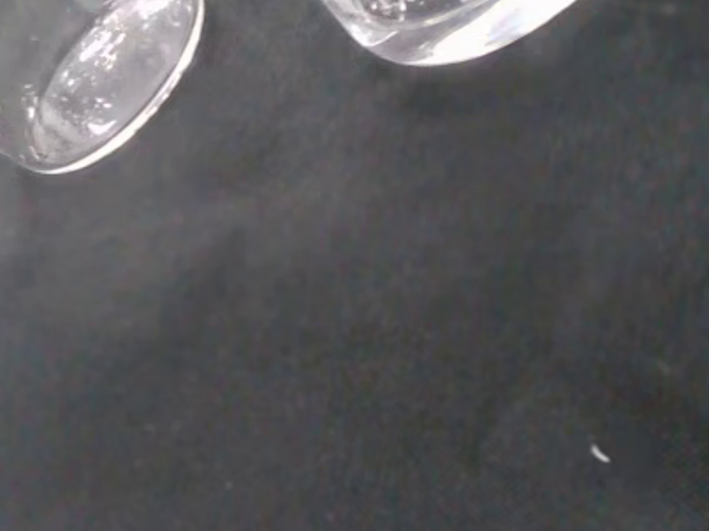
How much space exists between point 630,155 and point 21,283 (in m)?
0.140

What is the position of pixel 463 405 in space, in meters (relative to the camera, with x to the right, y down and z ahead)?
(0.015, 0.020, 0.151)

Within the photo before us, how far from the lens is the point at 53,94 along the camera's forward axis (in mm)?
238

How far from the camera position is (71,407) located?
203 mm

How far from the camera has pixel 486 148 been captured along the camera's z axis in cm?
17.6

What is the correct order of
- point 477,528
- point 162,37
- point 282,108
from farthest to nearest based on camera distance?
point 162,37 → point 282,108 → point 477,528

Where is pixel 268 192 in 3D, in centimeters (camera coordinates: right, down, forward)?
(-1.6, -1.4, 20.3)

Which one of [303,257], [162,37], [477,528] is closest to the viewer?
[477,528]

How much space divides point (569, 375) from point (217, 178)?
0.097 m

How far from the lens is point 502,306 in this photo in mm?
156

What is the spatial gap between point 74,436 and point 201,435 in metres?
0.033

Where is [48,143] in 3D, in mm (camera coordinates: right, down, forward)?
(-70, -28, 245)

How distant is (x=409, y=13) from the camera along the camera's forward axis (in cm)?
18.3

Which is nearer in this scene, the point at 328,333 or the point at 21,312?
the point at 328,333

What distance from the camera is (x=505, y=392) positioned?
0.148m

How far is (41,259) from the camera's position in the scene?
23.9 centimetres

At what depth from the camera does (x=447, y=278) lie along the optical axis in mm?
165

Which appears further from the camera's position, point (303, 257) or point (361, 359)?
point (303, 257)

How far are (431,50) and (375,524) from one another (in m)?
0.085

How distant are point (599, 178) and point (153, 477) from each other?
87mm

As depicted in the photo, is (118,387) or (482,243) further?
(118,387)

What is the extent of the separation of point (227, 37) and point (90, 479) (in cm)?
10.6

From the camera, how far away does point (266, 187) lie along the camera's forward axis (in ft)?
0.672
